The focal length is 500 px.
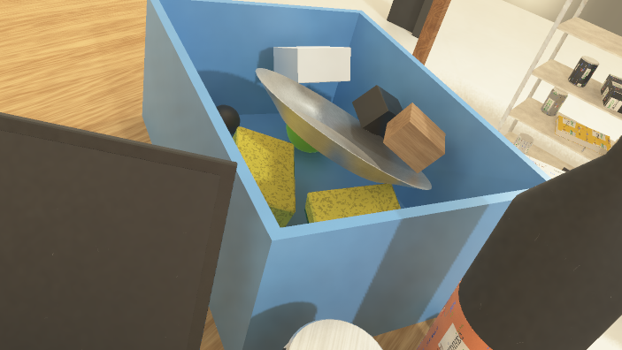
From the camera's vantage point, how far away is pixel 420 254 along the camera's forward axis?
0.427 metres

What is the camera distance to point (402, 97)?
65.0 centimetres

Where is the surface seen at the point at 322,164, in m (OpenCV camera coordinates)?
(0.016, -0.014, 0.696)

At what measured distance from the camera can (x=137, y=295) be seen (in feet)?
1.132

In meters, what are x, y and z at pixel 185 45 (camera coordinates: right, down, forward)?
(-0.159, -0.164, 0.639)

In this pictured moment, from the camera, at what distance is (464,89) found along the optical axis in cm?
279.2

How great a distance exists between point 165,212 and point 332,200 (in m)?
0.203

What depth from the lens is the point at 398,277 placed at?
436 millimetres

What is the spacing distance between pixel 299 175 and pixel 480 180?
23.4 centimetres

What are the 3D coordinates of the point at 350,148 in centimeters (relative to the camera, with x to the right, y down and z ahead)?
(4.4, -2.9, 55.9)

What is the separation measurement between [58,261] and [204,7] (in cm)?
38.7

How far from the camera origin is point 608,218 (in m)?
0.263

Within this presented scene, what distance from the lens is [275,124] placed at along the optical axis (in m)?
0.749

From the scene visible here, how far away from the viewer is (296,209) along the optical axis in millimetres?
611

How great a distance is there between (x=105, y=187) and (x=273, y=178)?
0.861ft

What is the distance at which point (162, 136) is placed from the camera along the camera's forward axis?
0.589 meters

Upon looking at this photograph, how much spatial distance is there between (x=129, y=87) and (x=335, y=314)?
48.7 centimetres
